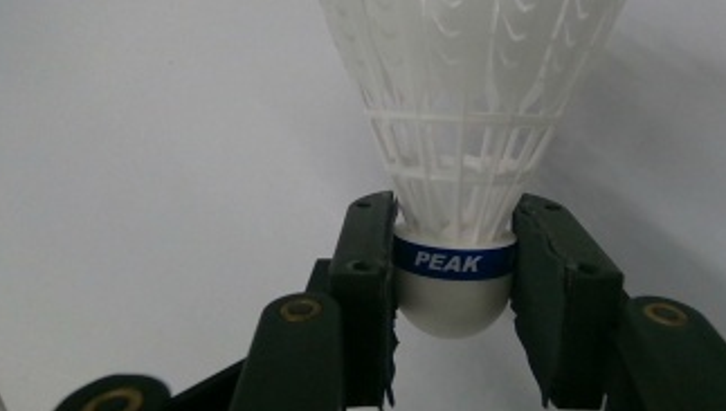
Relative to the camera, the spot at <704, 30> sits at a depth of 5 in.
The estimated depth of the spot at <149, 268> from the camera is 7 in.
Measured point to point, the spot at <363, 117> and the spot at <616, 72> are 3 in apart.
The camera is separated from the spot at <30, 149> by 9 in.
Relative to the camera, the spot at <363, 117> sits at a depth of 6 in.
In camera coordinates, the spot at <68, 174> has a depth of 8 in.
